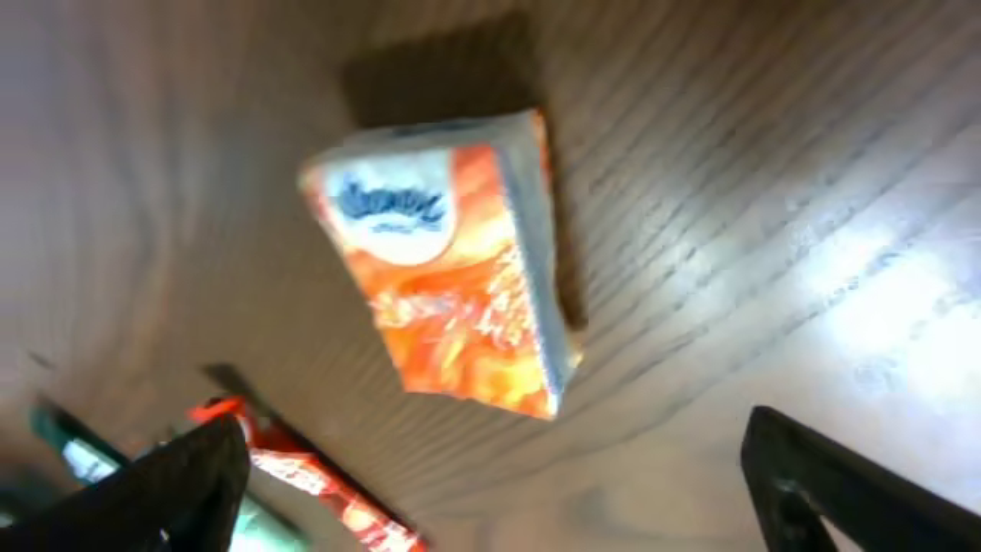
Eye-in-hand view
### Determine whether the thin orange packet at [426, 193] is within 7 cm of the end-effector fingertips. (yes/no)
yes

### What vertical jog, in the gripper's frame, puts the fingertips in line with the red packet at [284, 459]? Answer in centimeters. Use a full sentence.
In end-effector coordinates, the vertical delta from the gripper's pointing axis to the red packet at [284, 459] is 12.1 cm down.

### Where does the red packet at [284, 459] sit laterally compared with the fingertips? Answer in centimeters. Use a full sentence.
The left/right displacement of the red packet at [284, 459] relative to the tool tip is 10.4 cm to the left.

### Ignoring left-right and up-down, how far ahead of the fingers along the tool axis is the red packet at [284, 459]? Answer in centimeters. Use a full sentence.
To be level with the red packet at [284, 459], the gripper must still advance 11.9 cm.

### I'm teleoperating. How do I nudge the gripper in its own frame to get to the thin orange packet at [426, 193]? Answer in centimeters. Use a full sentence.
The fingertips will meet the thin orange packet at [426, 193] after a gripper-frame move of 1.2 cm to the left, 4.4 cm up and 2.7 cm forward.

